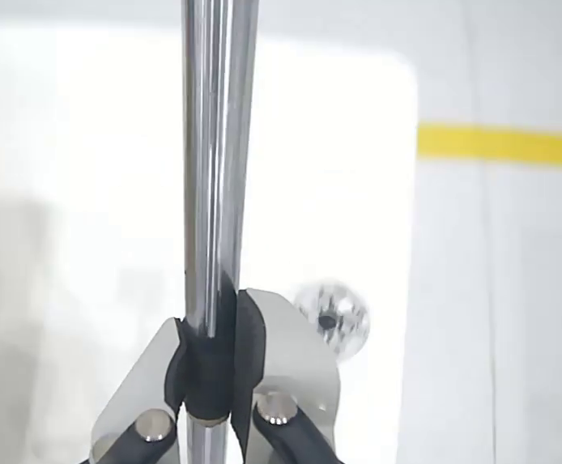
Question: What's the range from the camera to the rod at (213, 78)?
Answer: Approximately 8.9 centimeters

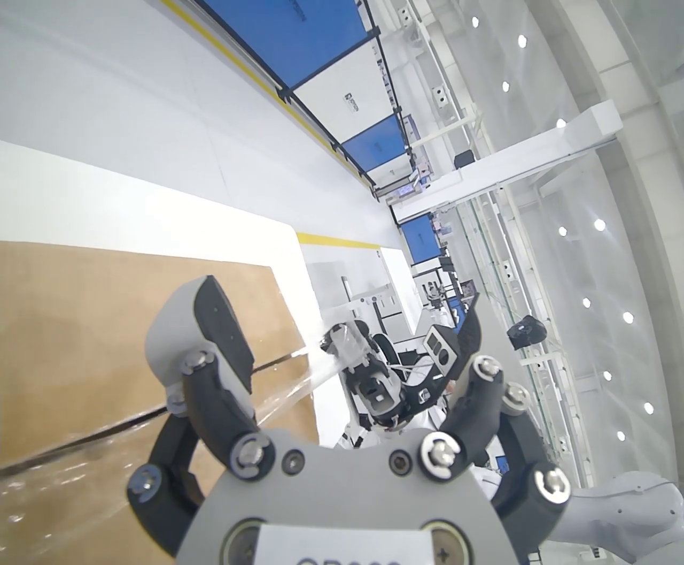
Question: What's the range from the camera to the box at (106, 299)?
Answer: Approximately 16.6 centimeters

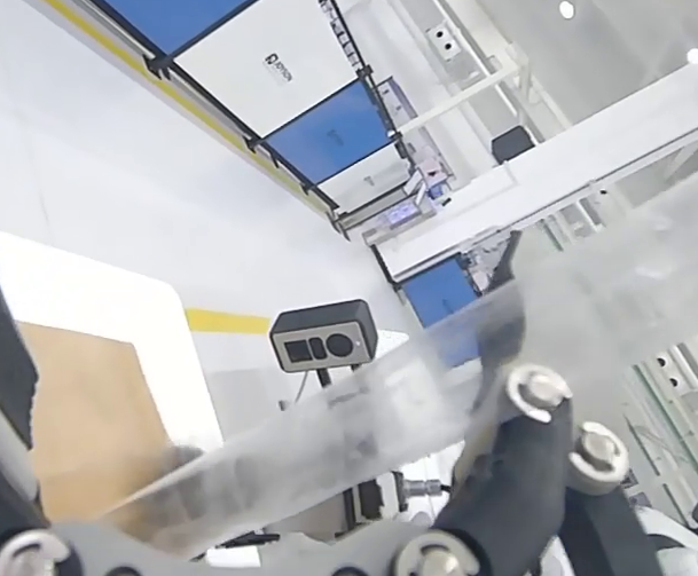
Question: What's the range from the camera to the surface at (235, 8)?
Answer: Approximately 288.3 centimeters

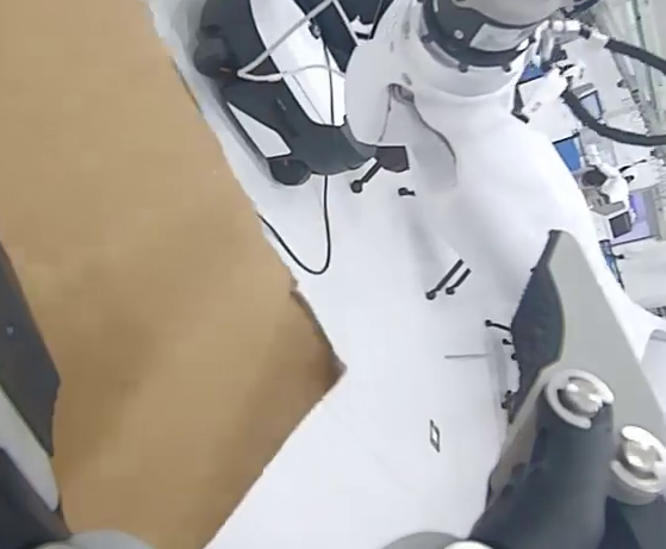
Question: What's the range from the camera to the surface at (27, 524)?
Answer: Approximately 7.0 centimeters

